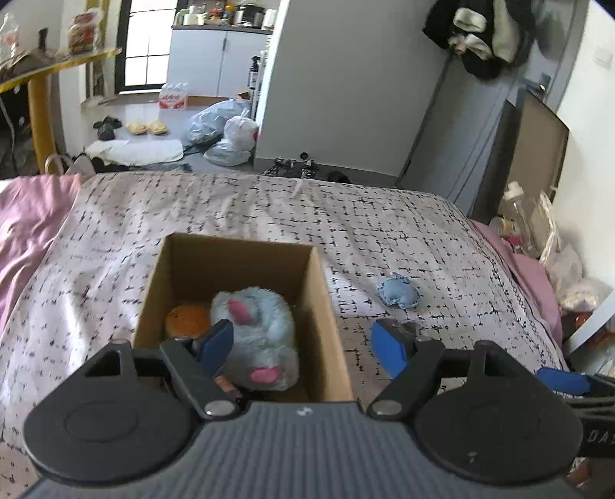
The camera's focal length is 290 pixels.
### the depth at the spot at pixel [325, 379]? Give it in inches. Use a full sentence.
The camera is separated from the spot at pixel [325, 379] by 8.8 in.

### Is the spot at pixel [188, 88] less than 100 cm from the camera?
no

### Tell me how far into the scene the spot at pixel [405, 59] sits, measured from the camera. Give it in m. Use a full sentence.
The range from the camera to the spot at pixel [405, 59] is 1.192 m.

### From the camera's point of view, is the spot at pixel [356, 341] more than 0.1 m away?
yes

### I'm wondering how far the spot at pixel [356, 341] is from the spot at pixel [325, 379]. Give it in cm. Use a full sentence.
The straight-line distance between the spot at pixel [325, 379] and the spot at pixel [356, 341] is 11.9 cm.

